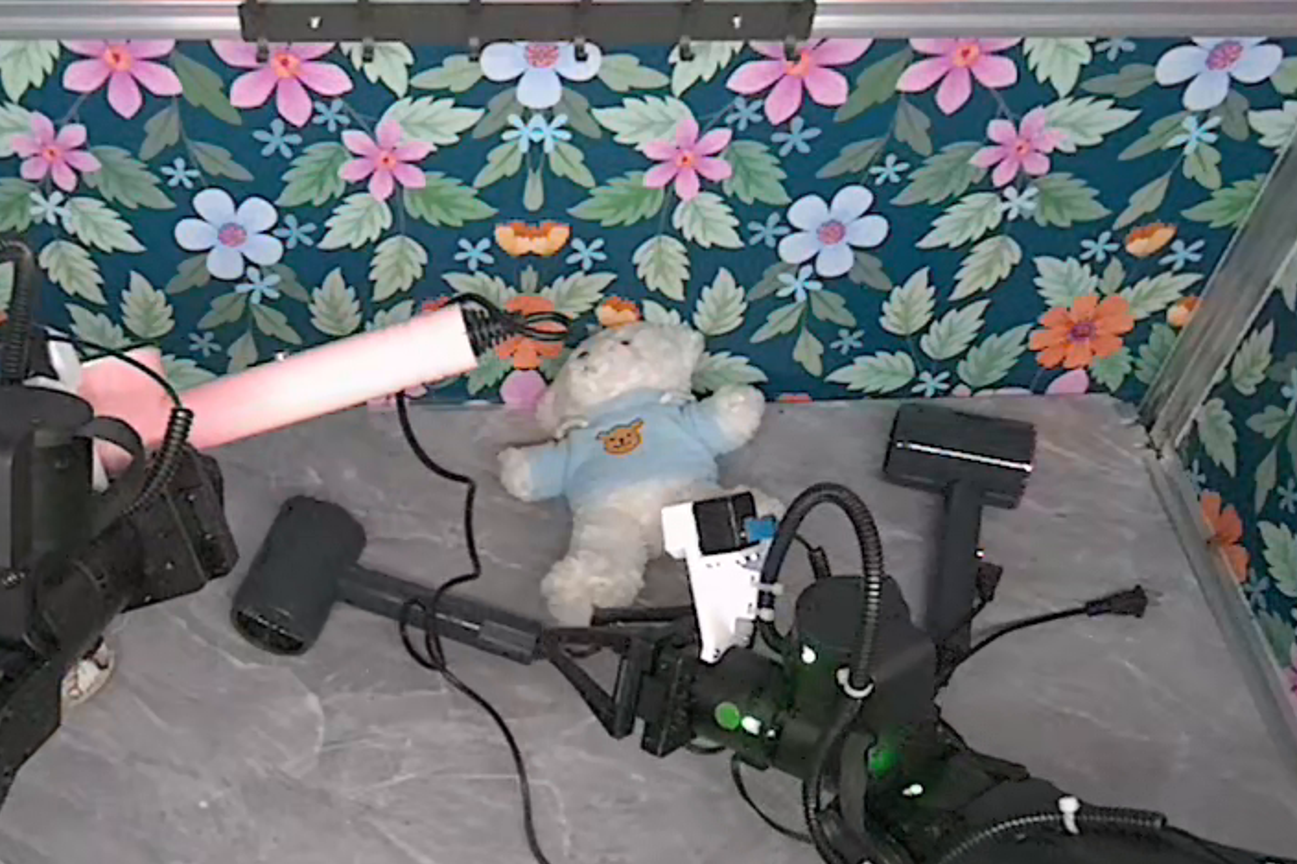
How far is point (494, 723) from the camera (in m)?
0.951
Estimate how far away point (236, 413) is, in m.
0.690
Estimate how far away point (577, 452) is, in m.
1.106
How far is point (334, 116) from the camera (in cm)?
103.5
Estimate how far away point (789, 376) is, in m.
1.231
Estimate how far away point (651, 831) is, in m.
0.978
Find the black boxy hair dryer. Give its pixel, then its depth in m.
(977, 457), 1.122 m
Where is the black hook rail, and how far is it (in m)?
(474, 19), 0.942 m
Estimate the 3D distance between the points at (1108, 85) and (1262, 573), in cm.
43.5
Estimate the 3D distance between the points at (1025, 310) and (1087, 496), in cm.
17.2
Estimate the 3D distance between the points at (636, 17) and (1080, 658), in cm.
60.3
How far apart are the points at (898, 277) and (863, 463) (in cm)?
16.4
